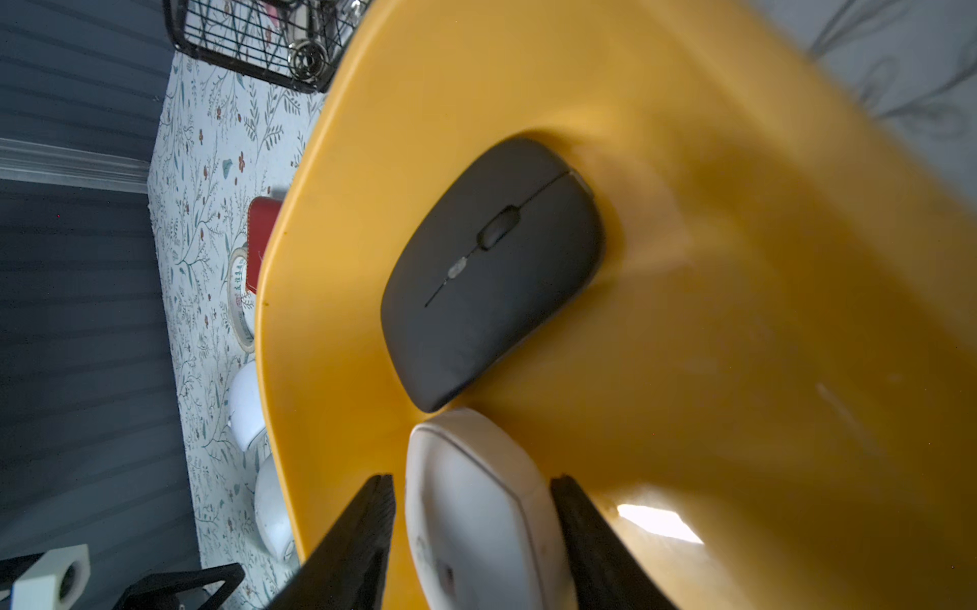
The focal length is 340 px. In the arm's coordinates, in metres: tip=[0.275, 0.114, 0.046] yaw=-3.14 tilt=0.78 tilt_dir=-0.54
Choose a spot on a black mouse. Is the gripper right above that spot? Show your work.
Black mouse: pixel (492, 275)
Going straight down, the gripper lands at: (475, 493)
Error right in the image ≈ -0.007 m (measured parallel to the ground, though from here the point appears right of the landing spot)
Error up in the image ≈ 0.056 m
Image right, in the arm's axes = (cos(yaw), sin(yaw)) = (cos(-3.14), sin(-3.14)) = (-1.000, -0.002)
Image up, in the arm's axes = (-sin(yaw), cos(yaw)) = (0.002, -1.000)
Move = error right * image right + error up * image up = -0.007 * (-1.000, -0.002) + 0.056 * (0.002, -1.000) = (0.007, -0.056) m
Target = tip + move = (0.275, 0.114) + (0.007, -0.056) = (0.282, 0.058) m
Distance to move = sqrt(0.007^2 + (-0.056)^2) = 0.056 m
Lined up (within 0.02 m)? 0.056 >= 0.02, so no
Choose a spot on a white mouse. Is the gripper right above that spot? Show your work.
White mouse: pixel (476, 507)
Going straight down, the gripper lands at: (475, 493)
Error right in the image ≈ 0.007 m
Error up in the image ≈ 0.003 m
Image right, in the arm's axes = (cos(yaw), sin(yaw)) = (cos(-3.14), sin(-3.14)) = (-1.000, -0.002)
Image up, in the arm's axes = (-sin(yaw), cos(yaw)) = (0.002, -1.000)
Move = error right * image right + error up * image up = 0.007 * (-1.000, -0.002) + 0.003 * (0.002, -1.000) = (-0.007, -0.003) m
Target = tip + move = (0.275, 0.114) + (-0.007, -0.003) = (0.268, 0.111) m
Distance to move = sqrt((-0.007)^2 + (-0.003)^2) = 0.008 m
Lined up (within 0.02 m)? 0.008 < 0.02, so yes
